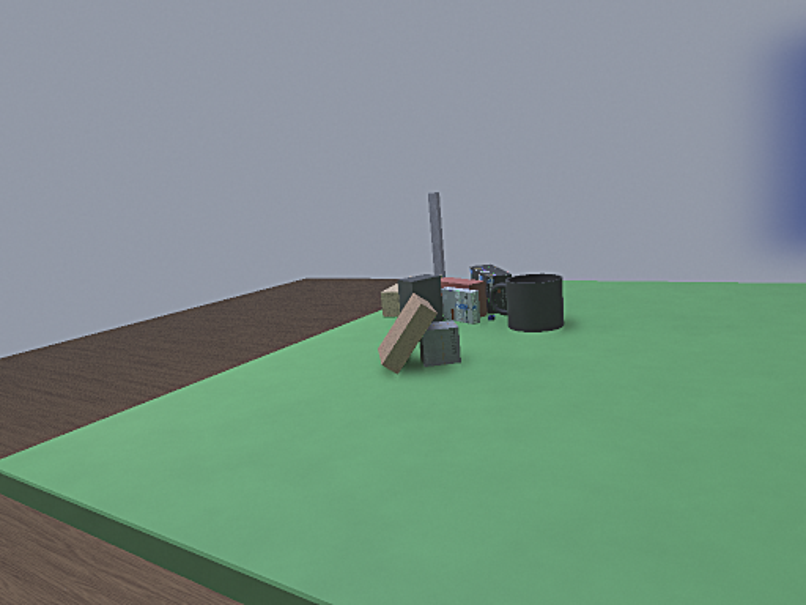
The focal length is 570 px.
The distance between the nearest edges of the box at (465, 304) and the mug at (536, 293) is 2 centimetres.
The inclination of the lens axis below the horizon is 11 degrees.
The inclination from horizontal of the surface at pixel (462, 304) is 90 degrees.
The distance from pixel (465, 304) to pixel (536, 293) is 15 centimetres.
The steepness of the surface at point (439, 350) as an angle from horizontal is 90 degrees.
